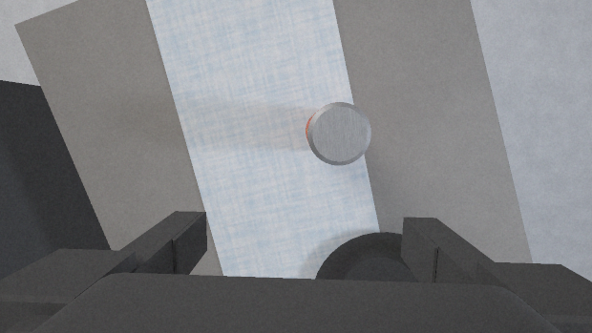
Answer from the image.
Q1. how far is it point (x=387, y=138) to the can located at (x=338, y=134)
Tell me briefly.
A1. Close to 158 mm.

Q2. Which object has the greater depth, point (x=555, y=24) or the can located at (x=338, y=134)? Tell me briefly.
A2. Farther: point (x=555, y=24)

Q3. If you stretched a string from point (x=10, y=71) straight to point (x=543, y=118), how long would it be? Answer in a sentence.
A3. They're about 2144 mm apart.

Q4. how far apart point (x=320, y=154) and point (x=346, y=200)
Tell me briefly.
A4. 159 mm

